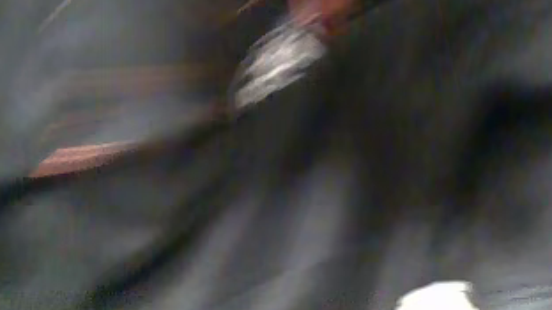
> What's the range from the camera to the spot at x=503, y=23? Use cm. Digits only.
16.4
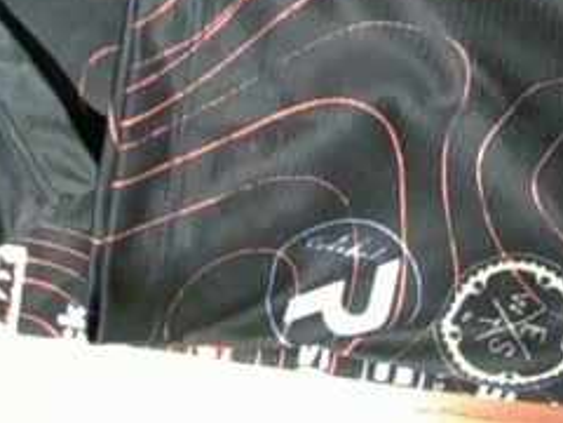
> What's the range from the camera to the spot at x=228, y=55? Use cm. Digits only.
19.8
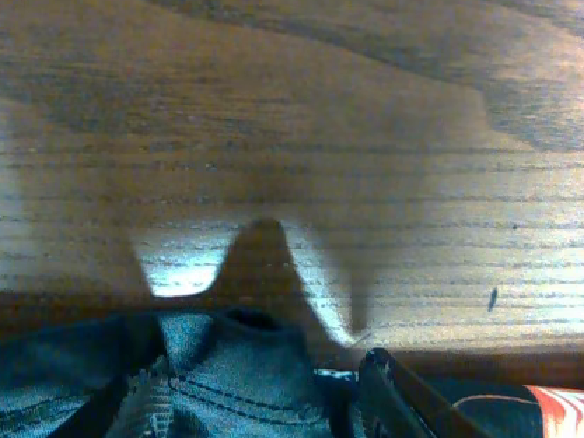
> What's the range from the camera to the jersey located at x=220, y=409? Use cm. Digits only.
9.6
